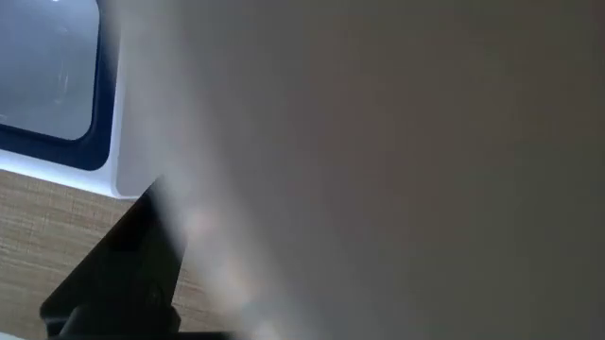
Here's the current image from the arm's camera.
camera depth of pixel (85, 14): 12 cm.
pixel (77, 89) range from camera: 12 cm.
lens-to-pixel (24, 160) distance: 13 cm.
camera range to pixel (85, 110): 12 cm.
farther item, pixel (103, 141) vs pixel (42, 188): Pixel (42, 188).
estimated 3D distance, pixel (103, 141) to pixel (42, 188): 9 cm.
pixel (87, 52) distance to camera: 12 cm.
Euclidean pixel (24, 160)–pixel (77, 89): 4 cm.
